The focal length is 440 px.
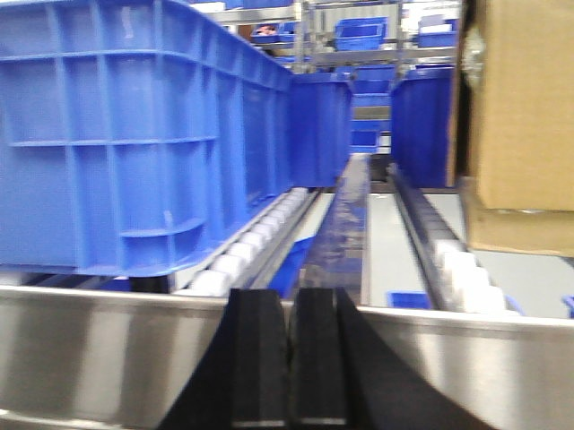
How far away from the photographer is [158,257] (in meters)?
0.281

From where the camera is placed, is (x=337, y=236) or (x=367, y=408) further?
(x=337, y=236)

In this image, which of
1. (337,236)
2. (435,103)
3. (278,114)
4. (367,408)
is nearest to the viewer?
(367,408)

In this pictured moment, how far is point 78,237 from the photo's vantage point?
277 mm

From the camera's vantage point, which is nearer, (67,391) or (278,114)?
(67,391)

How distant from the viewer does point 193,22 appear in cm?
28.6

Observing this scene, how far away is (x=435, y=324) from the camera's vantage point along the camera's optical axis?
18.8 centimetres

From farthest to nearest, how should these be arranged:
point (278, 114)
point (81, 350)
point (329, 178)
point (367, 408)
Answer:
point (329, 178)
point (278, 114)
point (81, 350)
point (367, 408)

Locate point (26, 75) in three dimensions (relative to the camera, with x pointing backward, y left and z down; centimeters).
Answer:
(-26.9, 15.7, -7.3)

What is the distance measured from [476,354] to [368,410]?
0.142 m

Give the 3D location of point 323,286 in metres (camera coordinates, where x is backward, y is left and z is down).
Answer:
(-0.248, -0.019, 0.049)

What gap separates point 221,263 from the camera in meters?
0.335

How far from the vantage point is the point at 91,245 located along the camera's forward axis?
0.284m

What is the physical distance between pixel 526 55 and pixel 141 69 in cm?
26.1

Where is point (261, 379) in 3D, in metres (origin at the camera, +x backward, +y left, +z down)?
(-0.078, 0.005, 0.032)

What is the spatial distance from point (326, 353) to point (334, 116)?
611 mm

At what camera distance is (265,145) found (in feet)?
1.705

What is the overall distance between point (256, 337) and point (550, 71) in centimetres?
31.9

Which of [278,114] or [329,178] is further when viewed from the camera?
[329,178]

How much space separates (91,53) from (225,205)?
15.6cm

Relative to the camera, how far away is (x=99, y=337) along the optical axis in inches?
8.46

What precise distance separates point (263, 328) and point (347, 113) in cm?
74.3

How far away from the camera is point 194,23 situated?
287mm
